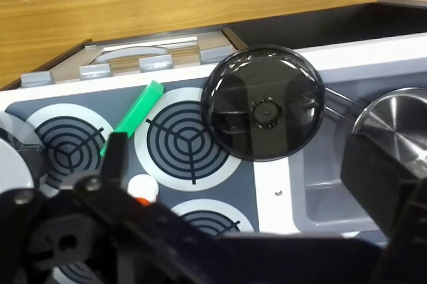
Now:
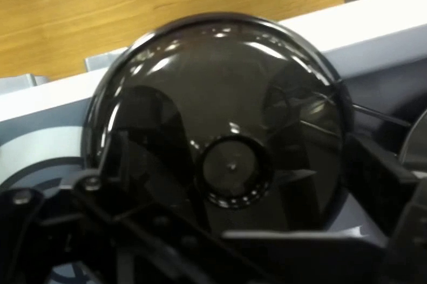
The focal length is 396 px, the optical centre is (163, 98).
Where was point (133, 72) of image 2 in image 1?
[229, 67]
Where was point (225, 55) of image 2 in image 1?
[271, 65]
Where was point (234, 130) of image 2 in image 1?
[270, 98]
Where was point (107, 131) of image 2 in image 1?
[214, 92]
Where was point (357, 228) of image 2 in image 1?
[328, 157]
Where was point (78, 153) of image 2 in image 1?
[199, 99]
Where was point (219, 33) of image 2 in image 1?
[270, 55]
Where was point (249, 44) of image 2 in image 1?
[282, 61]
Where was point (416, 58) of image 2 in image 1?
[361, 79]
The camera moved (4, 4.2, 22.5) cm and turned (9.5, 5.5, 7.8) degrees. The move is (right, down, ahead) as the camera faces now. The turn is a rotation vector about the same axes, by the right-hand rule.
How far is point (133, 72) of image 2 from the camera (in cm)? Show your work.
In image 1: (229, 67)
Lens distortion: small
With the camera's turn undone = (229, 67) rotated by (-9.5, -5.5, -7.8) degrees = (190, 127)
Disparity in x = 190 - 133 = 57 px
Pixels from centre = 190 - 163 = 27 px
Depth = (focal length * move right - pixels from centre * move ahead) / disparity = (396 * 4 - 27 * 22.5) / 57 = (1584 - 607.5) / 57 = 976.5 / 57 = 17.1 cm
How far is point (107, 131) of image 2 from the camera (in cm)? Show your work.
In image 1: (214, 92)
Lens distortion: small
With the camera's turn undone = (214, 92) rotated by (-9.5, -5.5, -7.8) degrees = (179, 153)
Disparity in x = 179 - 107 = 72 px
Pixels from centre = 179 - 163 = 16 px
Depth = (focal length * move right - pixels from centre * move ahead) / disparity = (396 * 4 - 16 * 22.5) / 72 = (1584 - 360) / 72 = 1224 / 72 = 17.0 cm
